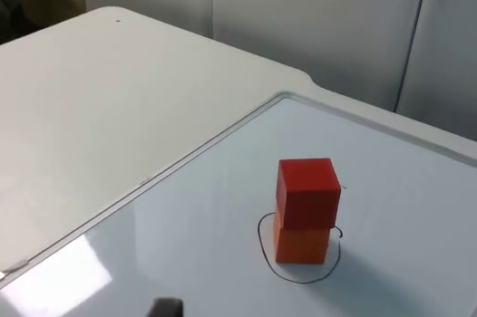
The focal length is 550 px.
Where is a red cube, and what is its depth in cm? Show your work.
Location: (307, 186)
Edge pixels: (308, 159), (308, 228)
Span in pixels = 228 - 159 = 69 px
Real span ≈ 6.6 cm
Depth = focal length · real span / span in pixels = 550 · 6.6 / 69 = 52.6 cm
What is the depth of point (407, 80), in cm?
83.5
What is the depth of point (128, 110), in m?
0.819
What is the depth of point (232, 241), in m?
0.591
